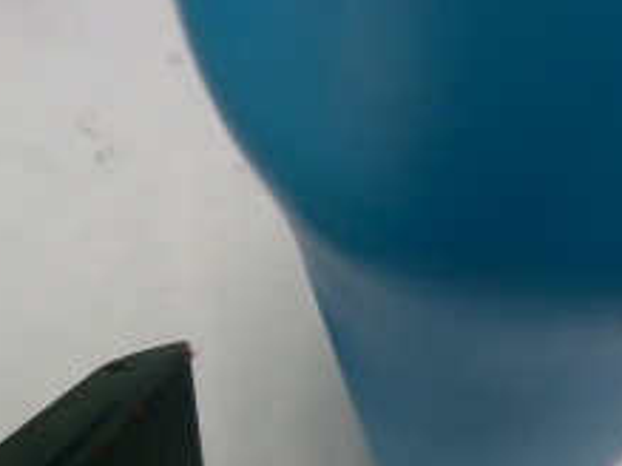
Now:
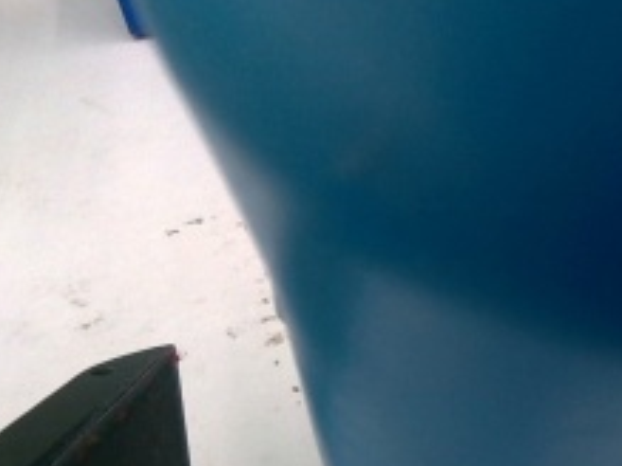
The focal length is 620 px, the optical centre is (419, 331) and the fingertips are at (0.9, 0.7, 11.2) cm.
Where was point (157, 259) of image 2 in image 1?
[161, 90]
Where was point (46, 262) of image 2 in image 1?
[52, 87]
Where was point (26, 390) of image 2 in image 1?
[52, 218]
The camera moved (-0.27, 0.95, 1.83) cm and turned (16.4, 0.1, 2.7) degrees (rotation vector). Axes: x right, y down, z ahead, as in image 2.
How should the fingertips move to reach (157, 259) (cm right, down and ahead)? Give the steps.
Match in image 1: (161, 90)
Lens distortion: small, but there's too little parallax to triangulate reliably
Estimated depth ≈ 24.2 cm
Right of the camera = (x - centre x) · depth / focal length = (157 - 419) · 24.2 / 620 = -10.2 cm
Down from the camera = (y - centre y) · depth / focal length = (259 - 331) · 24.2 / 620 = -2.8 cm
From the fingertips = (right, down, depth) - fingertips = (-10.2, -2.8, 24.2) - (0.9, 0.7, 11.2) = (-11.1, -3.5, 13.0) cm
Would closing now pinch that exact spot? no
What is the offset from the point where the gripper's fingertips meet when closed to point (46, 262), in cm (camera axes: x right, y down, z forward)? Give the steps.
Match in image 1: (52, 87)
Lens distortion: small, but there's too little parallax to triangulate reliably
Estimated depth ≈ 24.1 cm
Right of the camera = (x - centre x) · depth / focal length = (46 - 419) · 24.1 / 620 = -14.5 cm
Down from the camera = (y - centre y) · depth / focal length = (262 - 331) · 24.1 / 620 = -2.7 cm
From the fingertips = (right, down, depth) - fingertips = (-14.5, -2.7, 24.1) - (0.9, 0.7, 11.2) = (-15.4, -3.4, 12.9) cm
Would closing now pinch that exact spot? no
